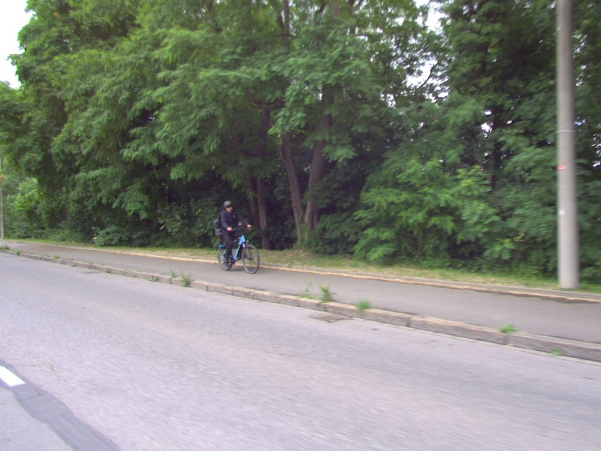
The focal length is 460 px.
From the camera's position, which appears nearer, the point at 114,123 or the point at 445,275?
the point at 445,275

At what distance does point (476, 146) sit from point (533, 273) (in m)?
4.05

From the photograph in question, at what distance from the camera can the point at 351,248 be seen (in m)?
13.4

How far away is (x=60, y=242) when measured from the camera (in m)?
31.6

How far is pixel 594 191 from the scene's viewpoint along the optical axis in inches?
308

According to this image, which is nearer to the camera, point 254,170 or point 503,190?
point 503,190

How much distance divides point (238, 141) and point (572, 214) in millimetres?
13645

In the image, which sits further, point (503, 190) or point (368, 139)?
point (368, 139)

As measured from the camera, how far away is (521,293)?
7.60m

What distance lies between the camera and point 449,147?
10.9m

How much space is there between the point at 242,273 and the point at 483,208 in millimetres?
6076

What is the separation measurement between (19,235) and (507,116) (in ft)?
122

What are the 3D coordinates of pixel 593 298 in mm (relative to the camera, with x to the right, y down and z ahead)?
(4528, 1099, 6821)

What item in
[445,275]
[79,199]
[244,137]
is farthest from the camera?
[79,199]

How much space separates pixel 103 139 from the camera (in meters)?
19.9

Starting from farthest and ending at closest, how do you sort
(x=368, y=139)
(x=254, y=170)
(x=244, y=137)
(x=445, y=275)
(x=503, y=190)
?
(x=244, y=137)
(x=254, y=170)
(x=368, y=139)
(x=503, y=190)
(x=445, y=275)

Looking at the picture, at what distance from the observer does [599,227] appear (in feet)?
26.8

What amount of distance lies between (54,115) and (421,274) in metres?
22.3

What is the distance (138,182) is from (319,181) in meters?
10.8

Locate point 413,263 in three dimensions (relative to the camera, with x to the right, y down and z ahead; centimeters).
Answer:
(279, 91, 1123)

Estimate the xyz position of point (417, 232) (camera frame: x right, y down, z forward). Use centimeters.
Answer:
(281, 17, 1094)

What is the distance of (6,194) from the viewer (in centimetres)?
4255

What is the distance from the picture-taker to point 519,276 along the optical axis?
30.3 ft
